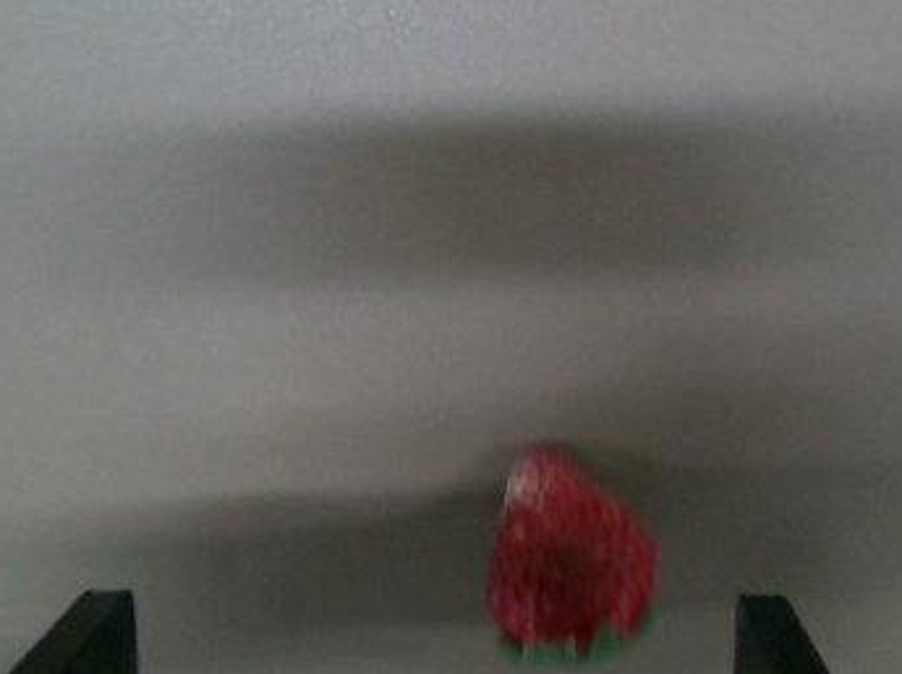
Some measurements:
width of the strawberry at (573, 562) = 2.9 cm.
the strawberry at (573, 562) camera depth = 17.6 cm.
